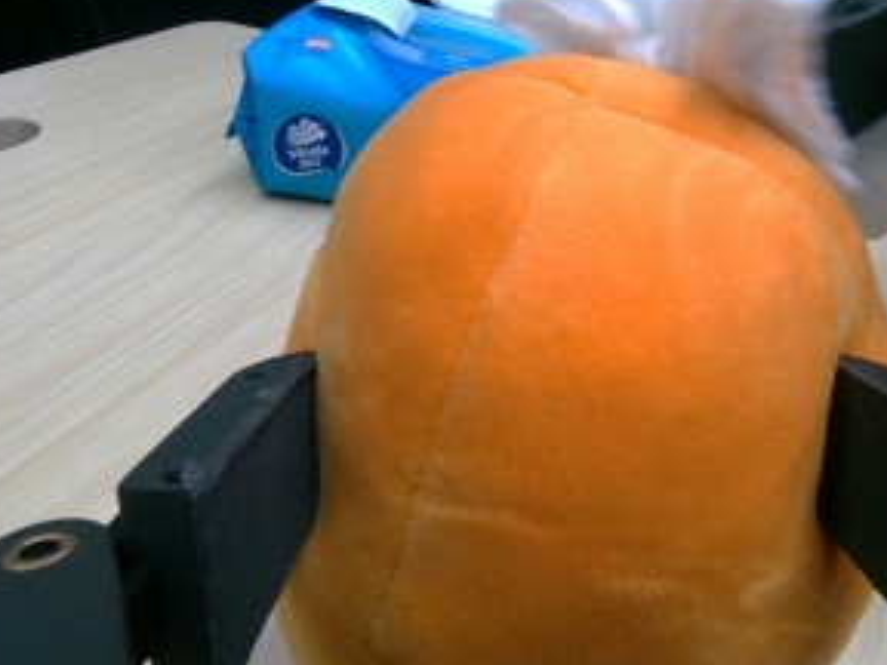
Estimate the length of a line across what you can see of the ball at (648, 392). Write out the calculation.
True span ~ 6.5 cm
Edges: (317, 381), (828, 398)
Span in the image = sqrt((828 - 317)**2 + (398 - 381)**2) = 511 px
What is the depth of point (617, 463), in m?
0.07
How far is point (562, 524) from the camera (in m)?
0.07
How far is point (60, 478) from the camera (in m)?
0.20
